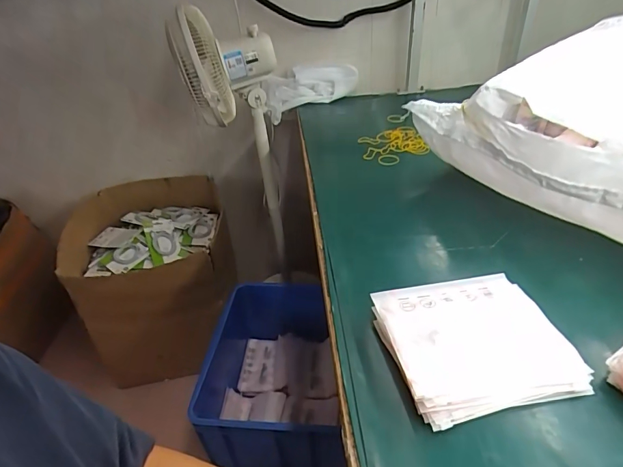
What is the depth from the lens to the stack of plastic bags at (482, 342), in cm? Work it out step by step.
Opposite edges: (371, 293), (592, 393)
Real size across the view ~ 28.8 cm
Size in the image = sqrt((592 - 371)**2 + (393 - 293)**2) = 243 px
Focal length ~ 410 px
Depth = focal length * real size / size in the image = 410 * 28.8 / 243 = 48.6 cm
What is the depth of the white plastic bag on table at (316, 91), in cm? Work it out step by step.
Opposite edges: (266, 107), (356, 68)
Real size across the view ~ 30.5 cm
Size in the image = sqrt((356 - 266)**2 + (107 - 68)**2) = 98 px
Depth = focal length * real size / size in the image = 410 * 30.5 / 98 = 127.6 cm
